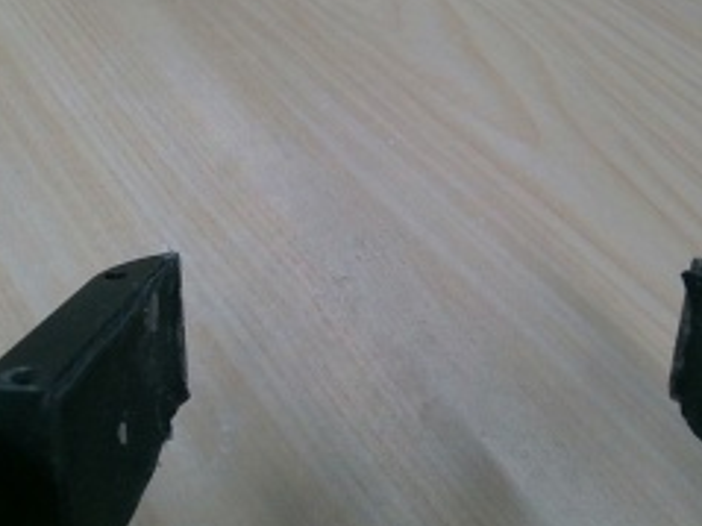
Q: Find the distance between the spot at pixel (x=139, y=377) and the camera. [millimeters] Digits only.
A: 82
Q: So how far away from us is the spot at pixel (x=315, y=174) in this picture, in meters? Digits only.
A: 0.159
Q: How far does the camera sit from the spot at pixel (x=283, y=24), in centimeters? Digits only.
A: 18.2
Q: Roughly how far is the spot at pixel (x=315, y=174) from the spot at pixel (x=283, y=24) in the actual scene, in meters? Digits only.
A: 0.053
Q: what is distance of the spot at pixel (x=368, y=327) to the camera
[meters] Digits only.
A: 0.141
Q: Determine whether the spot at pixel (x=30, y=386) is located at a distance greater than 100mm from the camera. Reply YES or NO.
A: NO
